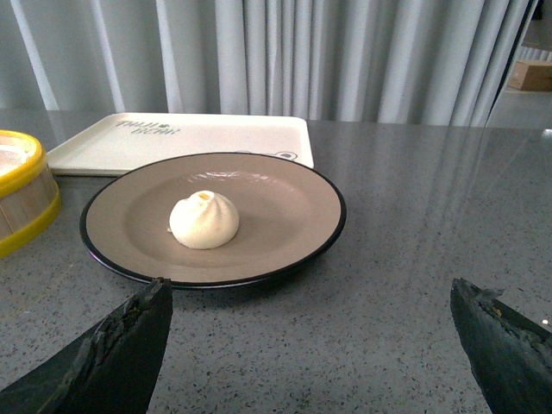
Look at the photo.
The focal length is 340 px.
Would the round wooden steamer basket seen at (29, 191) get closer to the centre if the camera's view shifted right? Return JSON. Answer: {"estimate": "no"}
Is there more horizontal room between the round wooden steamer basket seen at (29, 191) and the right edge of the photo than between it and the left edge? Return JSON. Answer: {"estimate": "yes"}
